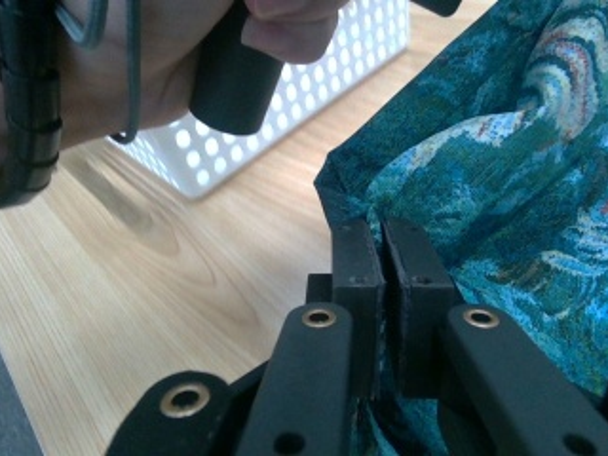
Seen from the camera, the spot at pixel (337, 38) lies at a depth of 11.6 inches.
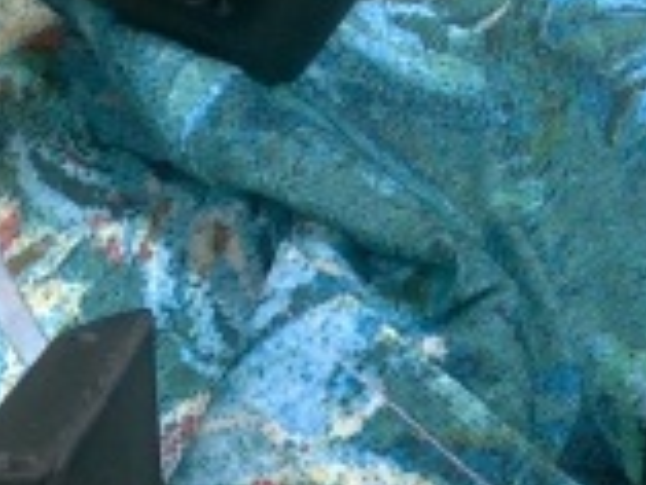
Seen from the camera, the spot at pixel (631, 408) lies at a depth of 4.1 inches.
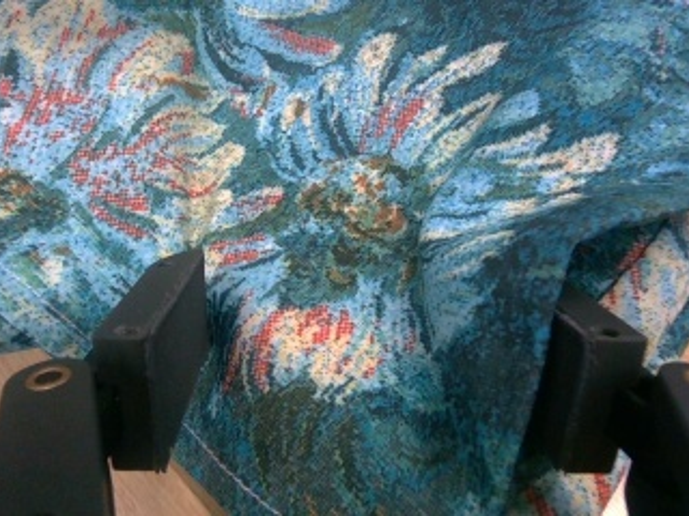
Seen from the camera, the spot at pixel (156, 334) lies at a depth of 2.5 inches.
